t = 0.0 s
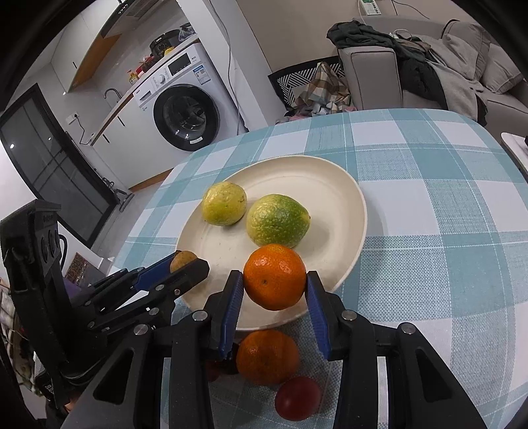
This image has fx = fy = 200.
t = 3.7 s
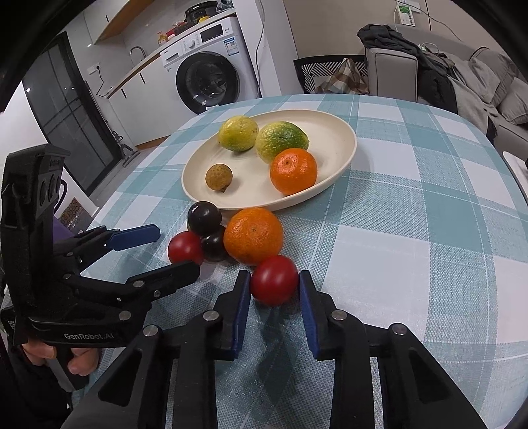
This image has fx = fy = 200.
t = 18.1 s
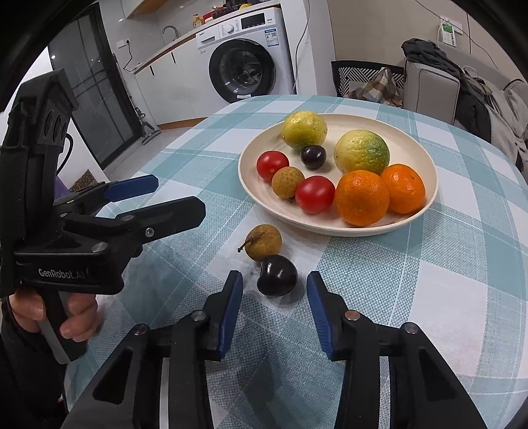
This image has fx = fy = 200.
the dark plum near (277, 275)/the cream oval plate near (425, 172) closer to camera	dark plum
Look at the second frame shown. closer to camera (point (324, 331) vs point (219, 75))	point (324, 331)
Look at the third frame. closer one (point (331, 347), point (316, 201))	point (331, 347)
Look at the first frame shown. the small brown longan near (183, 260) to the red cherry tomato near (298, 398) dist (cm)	13.9
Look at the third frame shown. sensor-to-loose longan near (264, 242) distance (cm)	13.3
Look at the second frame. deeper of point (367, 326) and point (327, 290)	point (327, 290)
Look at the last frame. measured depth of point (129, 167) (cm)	151.9
